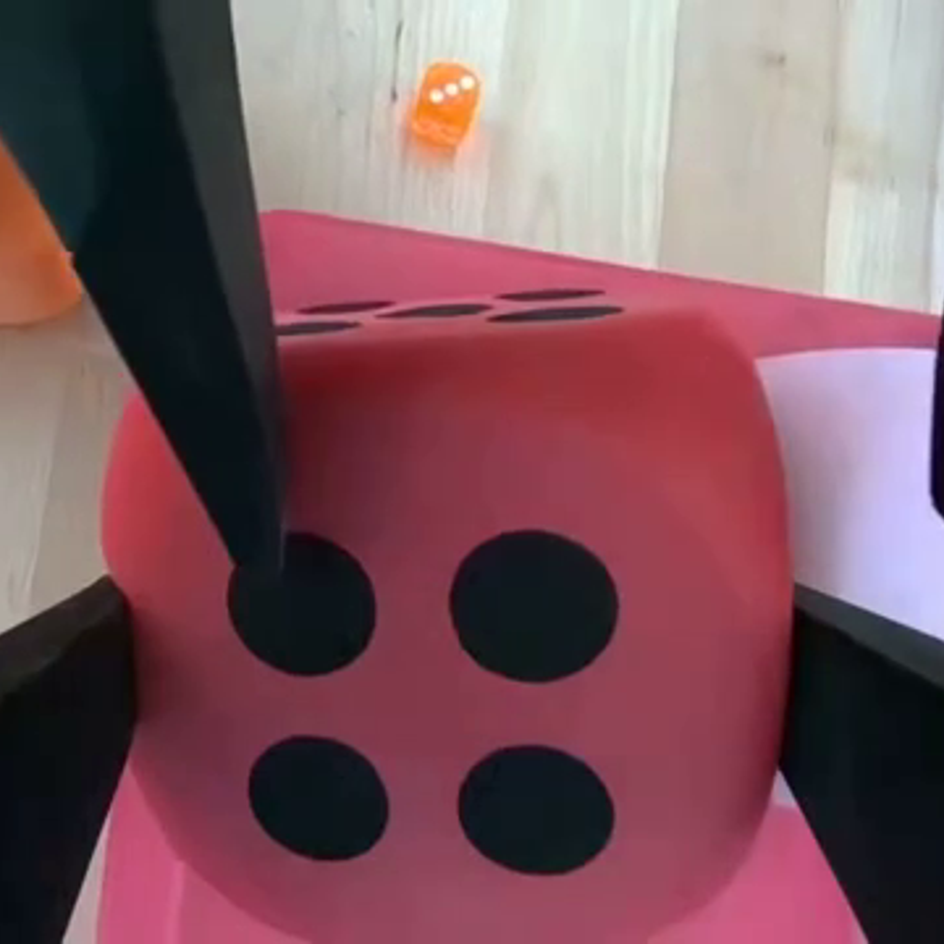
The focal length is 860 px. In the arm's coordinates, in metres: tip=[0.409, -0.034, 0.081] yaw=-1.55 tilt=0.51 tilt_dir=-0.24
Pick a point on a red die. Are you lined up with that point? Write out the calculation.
Red die: pixel (460, 732)
Going straight down, the gripper lands at: (453, 612)
Error right in the picture ≈ 0.000 m
Error up in the picture ≈ -0.014 m
Picture right, in the arm's axes = (cos(yaw), sin(yaw)) = (cos(-1.55), sin(-1.55)) = (0.021, -1.000)
Picture up, in the arm's axes = (-sin(yaw), cos(yaw)) = (1.000, 0.021)
Move = error right · picture right + error up · picture up = 0.000 · (0.021, -1.000) + (-0.014) · (1.000, 0.021) = (-0.014, 0.000) m
Target = tip + move = (0.409, -0.034) + (-0.014, 0.000) = (0.395, -0.034) m
Distance to move = √((-0.014)² + 0.000²) = 0.014 m
Lined up (within 0.02 m)? 0.014 < 0.02, so yes
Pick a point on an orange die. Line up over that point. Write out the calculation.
Orange die: pixel (447, 100)
Going straight down, the gripper lands at: (453, 612)
Error right in the picture ≈ 0.019 m
Error up in the picture ≈ 0.119 m
Picture right, in the arm's axes = (cos(yaw), sin(yaw)) = (cos(-1.55), sin(-1.55)) = (0.021, -1.000)
Picture up, in the arm's axes = (-sin(yaw), cos(yaw)) = (1.000, 0.021)
Move = error right · picture right + error up · picture up = 0.019 · (0.021, -1.000) + 0.119 · (1.000, 0.021) = (0.119, -0.017) m
Target = tip + move = (0.409, -0.034) + (0.119, -0.017) = (0.528, -0.051) m
Distance to move = √(0.119² + (-0.017)²) = 0.120 m
Already lined up (within 0.02 m)? 0.120 ≥ 0.02, so no
